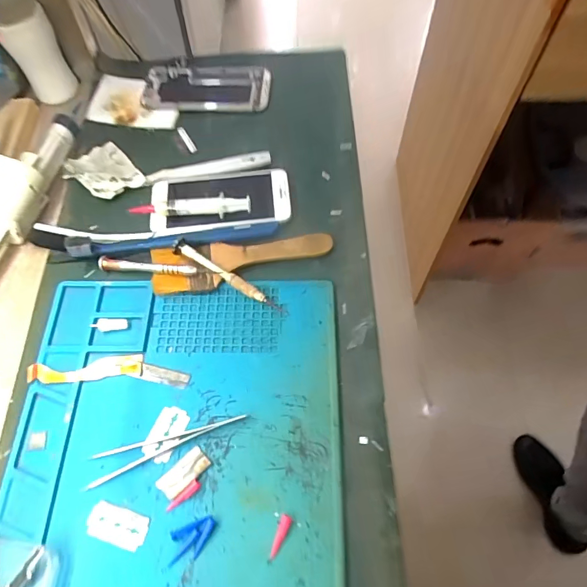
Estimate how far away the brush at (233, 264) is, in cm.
36.9
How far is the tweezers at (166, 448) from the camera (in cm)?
30.9
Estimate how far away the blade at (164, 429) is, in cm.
31.4
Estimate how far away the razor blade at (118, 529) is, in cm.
28.7
